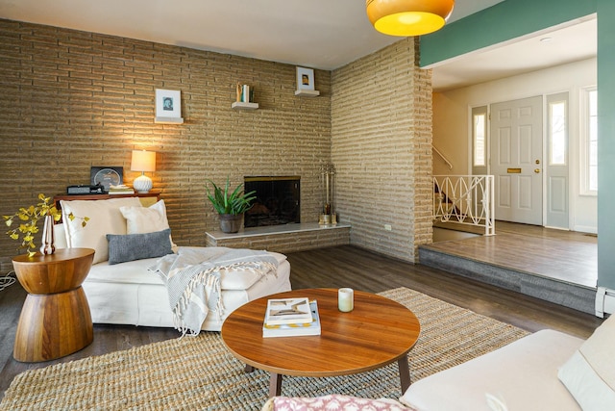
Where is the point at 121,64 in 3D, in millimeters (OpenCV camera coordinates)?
(-2247, -1707, 4652)

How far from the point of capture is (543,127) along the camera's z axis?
6.02 m

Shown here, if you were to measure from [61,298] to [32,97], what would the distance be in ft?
9.81

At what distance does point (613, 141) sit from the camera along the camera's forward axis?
9.45ft

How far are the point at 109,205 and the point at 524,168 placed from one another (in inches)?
242

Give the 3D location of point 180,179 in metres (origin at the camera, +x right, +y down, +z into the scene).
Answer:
(-1.67, -0.34, 5.05)

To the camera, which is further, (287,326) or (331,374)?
(287,326)

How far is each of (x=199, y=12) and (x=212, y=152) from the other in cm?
182

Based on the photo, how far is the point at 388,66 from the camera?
16.3 feet

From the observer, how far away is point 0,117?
413 centimetres

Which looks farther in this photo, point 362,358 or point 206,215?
point 206,215

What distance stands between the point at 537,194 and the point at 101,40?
259 inches

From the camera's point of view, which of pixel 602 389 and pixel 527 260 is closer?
pixel 602 389

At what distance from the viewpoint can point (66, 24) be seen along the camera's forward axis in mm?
4250

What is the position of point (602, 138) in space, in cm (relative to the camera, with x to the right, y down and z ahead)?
(226, -52, 296)

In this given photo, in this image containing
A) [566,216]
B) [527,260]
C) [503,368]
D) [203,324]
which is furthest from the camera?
[566,216]

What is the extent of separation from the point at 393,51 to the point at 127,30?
3.19 meters

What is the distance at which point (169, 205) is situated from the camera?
5.01 metres

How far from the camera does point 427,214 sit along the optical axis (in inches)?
187

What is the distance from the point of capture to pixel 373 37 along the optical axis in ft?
15.3

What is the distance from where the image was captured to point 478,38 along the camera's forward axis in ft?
13.0

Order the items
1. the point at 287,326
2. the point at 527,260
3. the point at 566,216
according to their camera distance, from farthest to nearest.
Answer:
the point at 566,216 > the point at 527,260 > the point at 287,326

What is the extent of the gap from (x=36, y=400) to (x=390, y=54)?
4.82 meters
